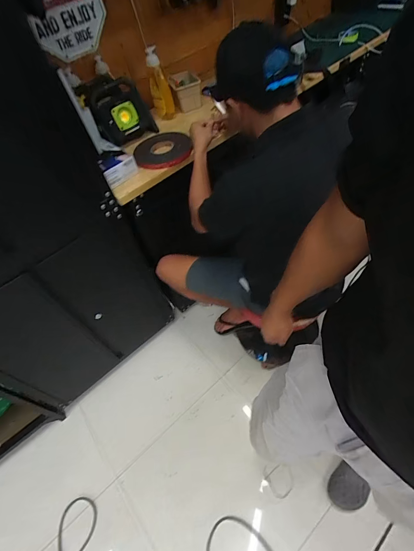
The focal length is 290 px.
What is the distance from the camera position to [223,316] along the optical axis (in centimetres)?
136.1

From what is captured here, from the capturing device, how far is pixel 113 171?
2.928 ft

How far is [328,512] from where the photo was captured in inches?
37.61

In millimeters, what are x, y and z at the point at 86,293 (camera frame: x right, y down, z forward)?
(-446, 65, 1054)

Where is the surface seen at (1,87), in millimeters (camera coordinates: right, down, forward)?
(-458, -419, 634)

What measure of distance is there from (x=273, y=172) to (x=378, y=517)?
3.703 feet

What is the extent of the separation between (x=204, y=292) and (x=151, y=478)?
732 mm

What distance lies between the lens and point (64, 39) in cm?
102.2

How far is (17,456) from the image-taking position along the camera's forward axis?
4.098 ft

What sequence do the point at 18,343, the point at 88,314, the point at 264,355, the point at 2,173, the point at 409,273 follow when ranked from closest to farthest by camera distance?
1. the point at 409,273
2. the point at 2,173
3. the point at 18,343
4. the point at 88,314
5. the point at 264,355

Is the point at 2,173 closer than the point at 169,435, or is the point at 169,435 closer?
the point at 2,173

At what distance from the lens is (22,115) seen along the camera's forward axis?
693 millimetres

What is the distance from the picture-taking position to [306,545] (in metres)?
0.924

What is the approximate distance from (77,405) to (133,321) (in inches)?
17.67

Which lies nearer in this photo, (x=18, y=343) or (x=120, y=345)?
(x=18, y=343)

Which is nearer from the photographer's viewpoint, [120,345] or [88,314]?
[88,314]

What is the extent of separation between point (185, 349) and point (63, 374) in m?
0.537

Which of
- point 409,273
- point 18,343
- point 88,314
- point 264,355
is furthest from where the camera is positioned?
point 264,355

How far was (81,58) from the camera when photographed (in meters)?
1.059

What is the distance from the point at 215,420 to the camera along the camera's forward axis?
1.209m

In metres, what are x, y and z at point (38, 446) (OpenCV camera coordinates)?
(-0.755, 0.769, 1.280)

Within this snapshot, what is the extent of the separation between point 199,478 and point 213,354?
48.6 cm

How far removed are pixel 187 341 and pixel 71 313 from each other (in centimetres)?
58.1
